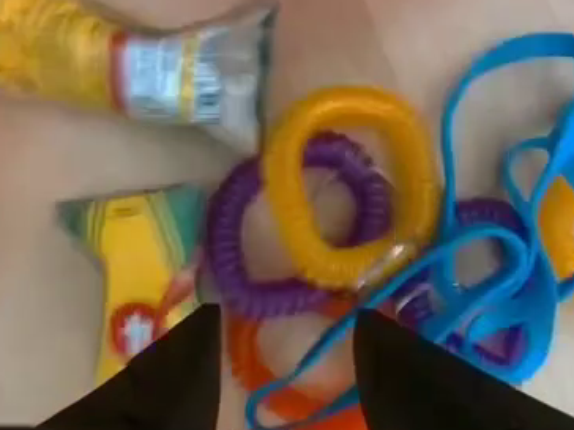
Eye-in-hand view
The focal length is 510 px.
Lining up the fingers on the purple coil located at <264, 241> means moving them 0.2 centimetres to the left and 0.3 centimetres up.
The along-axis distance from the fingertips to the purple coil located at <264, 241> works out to 4.6 centimetres.
